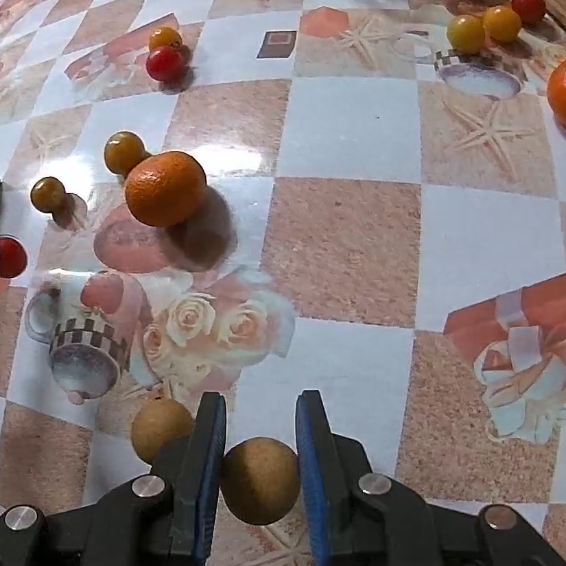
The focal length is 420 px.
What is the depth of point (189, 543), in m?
0.069
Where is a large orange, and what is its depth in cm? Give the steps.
Position in the image: (167, 185)
Endpoints: (126, 203), (205, 176)
Size in the image = √((205 − 126)² + (203 − 176)²) = 83 px
Actual size ≈ 3.6 cm
Distance = focal length × actual size ÷ size in the image = 420 × 3.6 ÷ 83 = 18.2 cm
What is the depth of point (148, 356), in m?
0.181
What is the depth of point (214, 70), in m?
0.219
